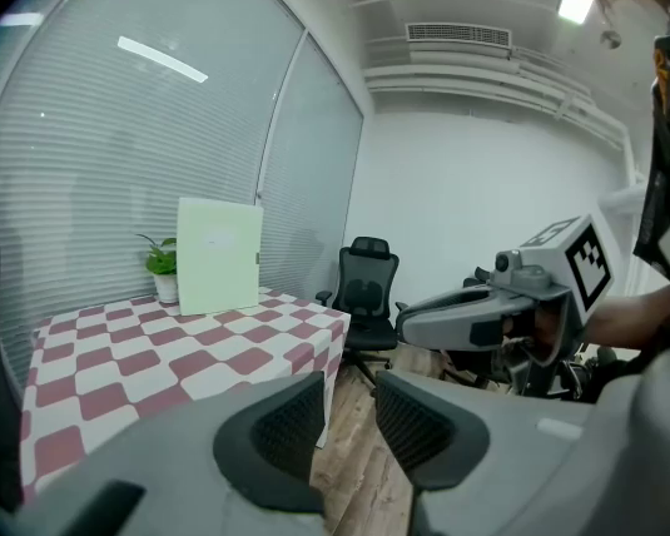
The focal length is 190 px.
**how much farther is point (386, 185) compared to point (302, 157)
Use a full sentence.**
Relative to point (302, 157), point (386, 185) is further back by 25.9 inches.

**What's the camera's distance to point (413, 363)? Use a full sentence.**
From the look of it, point (413, 363) is 61.7 inches from the camera.

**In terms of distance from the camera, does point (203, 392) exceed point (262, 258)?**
no

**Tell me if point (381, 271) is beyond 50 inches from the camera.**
yes

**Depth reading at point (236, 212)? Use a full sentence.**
The distance between the lens and point (236, 212) is 20.5 inches.

